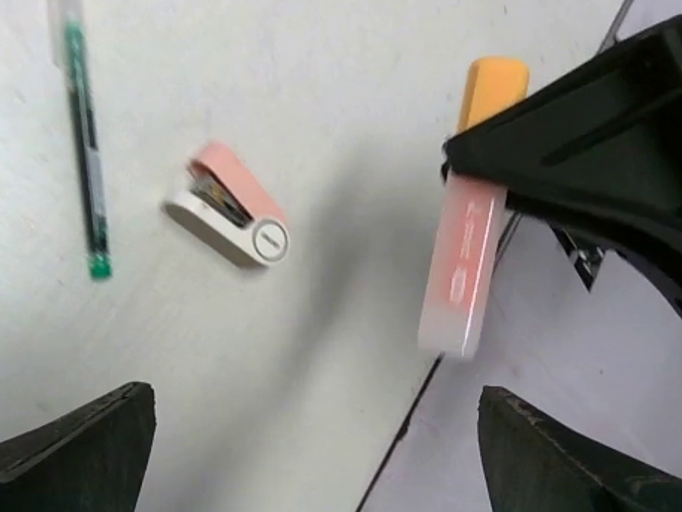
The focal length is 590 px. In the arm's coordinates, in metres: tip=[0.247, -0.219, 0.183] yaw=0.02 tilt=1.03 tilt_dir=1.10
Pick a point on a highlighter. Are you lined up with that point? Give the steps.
Highlighter: pixel (473, 220)
Going straight down, the gripper lands at: (109, 357)
Gap right in the image ≈ 0.094 m
Gap up in the image ≈ 0.057 m
Image right, in the arm's axes = (cos(yaw), sin(yaw)) = (cos(0.02), sin(0.02)) = (1.000, 0.020)
Image up, in the arm's axes = (-sin(yaw), cos(yaw)) = (-0.020, 1.000)
Move = gap right · image right + gap up · image up = 0.094 · (1.000, 0.020) + 0.057 · (-0.020, 1.000) = (0.093, 0.059) m
New position = tip + move = (0.247, -0.219) + (0.093, 0.059) = (0.340, -0.160) m
Distance to move = √(0.093² + 0.059²) = 0.110 m
Lined up (within 0.02 m)? 0.110 ≥ 0.02, so no
